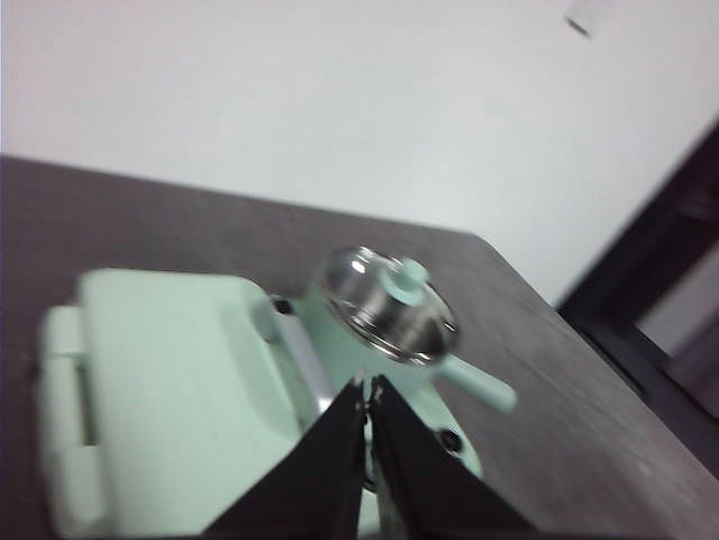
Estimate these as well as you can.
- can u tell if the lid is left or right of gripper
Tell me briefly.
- From what I can see, right.
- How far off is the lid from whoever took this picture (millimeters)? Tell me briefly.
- Estimated at 488 millimeters.
